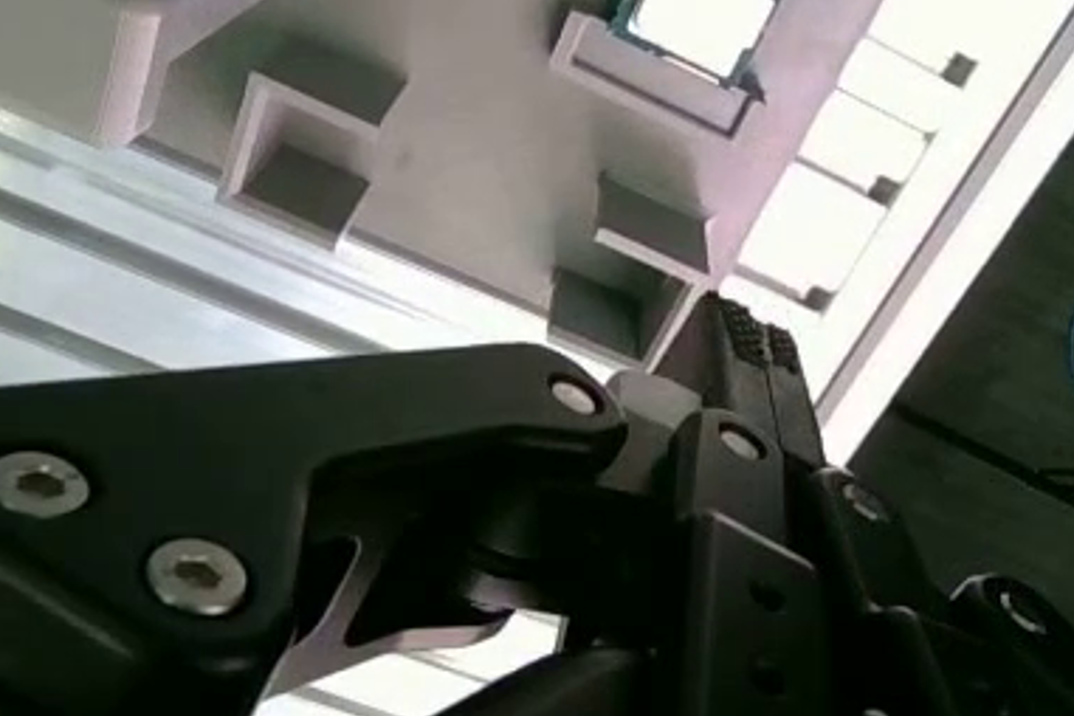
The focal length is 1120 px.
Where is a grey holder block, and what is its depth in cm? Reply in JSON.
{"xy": [317, 105], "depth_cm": 27.5}
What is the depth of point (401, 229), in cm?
33.4
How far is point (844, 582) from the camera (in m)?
0.111
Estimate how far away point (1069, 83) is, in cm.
31.6
